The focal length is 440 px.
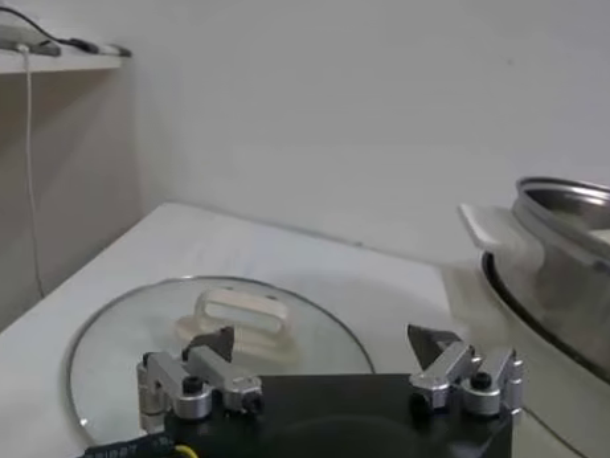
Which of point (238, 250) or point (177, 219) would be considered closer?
point (238, 250)

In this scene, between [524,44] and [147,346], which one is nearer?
[147,346]

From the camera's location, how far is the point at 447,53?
61.0 cm

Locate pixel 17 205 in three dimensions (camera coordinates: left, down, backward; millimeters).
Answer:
(504, -41, -751)

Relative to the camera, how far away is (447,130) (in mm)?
648

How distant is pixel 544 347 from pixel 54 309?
42.5 centimetres

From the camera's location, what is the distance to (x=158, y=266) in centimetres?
53.1

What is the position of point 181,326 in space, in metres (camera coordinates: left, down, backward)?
(0.115, 0.091, -0.404)

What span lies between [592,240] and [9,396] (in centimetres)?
41.7

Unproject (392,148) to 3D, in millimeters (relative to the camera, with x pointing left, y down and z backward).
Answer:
(-133, -122, -666)

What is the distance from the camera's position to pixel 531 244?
29.2 centimetres

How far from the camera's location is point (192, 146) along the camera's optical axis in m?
0.692

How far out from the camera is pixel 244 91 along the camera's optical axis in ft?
2.150

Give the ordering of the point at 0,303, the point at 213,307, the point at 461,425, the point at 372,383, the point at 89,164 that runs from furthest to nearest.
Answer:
the point at 0,303
the point at 89,164
the point at 213,307
the point at 372,383
the point at 461,425

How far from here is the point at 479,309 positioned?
32.4cm

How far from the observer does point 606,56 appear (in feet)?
1.937

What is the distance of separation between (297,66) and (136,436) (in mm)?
515

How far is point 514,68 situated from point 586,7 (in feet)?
0.358

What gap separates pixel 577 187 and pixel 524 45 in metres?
0.270

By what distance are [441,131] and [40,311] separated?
56.2cm

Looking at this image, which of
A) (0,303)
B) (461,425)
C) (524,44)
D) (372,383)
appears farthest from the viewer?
(0,303)

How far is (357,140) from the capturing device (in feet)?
2.184

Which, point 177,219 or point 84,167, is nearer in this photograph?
point 177,219
